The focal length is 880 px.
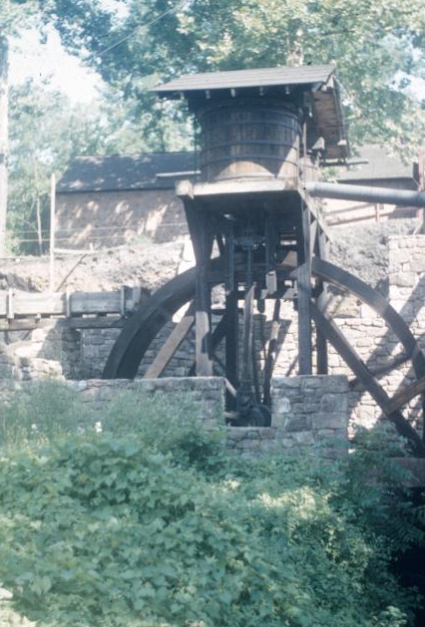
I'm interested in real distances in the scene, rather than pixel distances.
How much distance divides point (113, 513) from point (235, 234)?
6.87 meters

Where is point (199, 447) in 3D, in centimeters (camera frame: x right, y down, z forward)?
(-15, 144, 955)

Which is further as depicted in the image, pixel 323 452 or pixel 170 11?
pixel 170 11

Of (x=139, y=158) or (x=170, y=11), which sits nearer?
(x=170, y=11)

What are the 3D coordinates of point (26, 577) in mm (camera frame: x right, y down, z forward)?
(-1153, 1638, 5511)

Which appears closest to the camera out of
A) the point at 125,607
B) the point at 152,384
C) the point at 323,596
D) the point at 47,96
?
the point at 125,607

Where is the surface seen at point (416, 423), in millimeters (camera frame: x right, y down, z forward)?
(3338, 1795, 14471)

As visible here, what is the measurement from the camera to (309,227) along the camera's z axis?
12.9m

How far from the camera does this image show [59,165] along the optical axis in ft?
124

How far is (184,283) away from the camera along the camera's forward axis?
13542 mm

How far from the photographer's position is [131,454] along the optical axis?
25.6ft

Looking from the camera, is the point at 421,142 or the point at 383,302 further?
the point at 421,142

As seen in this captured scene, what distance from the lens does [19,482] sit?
7317 millimetres

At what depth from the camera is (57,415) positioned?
33.2 ft

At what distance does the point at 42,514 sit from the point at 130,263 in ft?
42.5

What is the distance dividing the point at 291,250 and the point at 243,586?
26.2 ft

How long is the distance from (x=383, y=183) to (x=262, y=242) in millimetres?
14739

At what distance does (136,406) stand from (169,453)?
1849 mm

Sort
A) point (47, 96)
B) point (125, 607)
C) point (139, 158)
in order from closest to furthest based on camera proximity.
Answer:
point (125, 607), point (139, 158), point (47, 96)

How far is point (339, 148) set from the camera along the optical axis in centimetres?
1551

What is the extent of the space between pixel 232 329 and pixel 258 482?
15.7ft

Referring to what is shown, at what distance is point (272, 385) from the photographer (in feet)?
35.7

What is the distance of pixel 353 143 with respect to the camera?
68.6 ft
